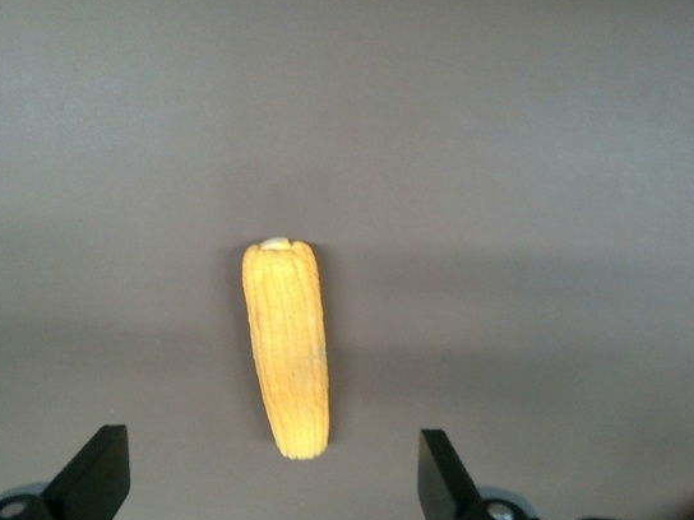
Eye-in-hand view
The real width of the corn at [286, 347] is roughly 48 mm.
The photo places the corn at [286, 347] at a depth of 321 mm.
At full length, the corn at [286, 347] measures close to 156 mm.
